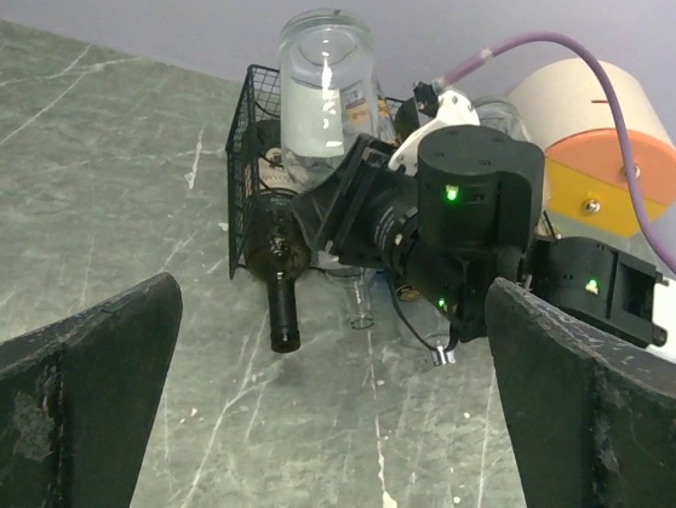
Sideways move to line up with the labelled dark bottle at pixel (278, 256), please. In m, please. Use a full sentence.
Centering the tool tip on the labelled dark bottle at pixel (278, 256) calls for a sideways translation of 0.076 metres to the left.
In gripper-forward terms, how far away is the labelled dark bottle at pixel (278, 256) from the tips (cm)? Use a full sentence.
Ignoring sideways offset, the labelled dark bottle at pixel (278, 256) is ahead of the fingertips along the tool axis by 23.9 centimetres.
